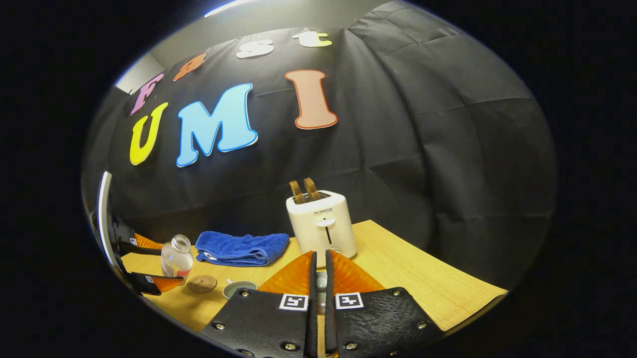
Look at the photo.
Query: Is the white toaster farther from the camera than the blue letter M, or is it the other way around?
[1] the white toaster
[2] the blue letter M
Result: 2
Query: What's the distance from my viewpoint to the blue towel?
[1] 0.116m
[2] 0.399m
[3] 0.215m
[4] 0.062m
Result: 2
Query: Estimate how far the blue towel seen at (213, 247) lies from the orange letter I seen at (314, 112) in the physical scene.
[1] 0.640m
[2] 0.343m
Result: 1
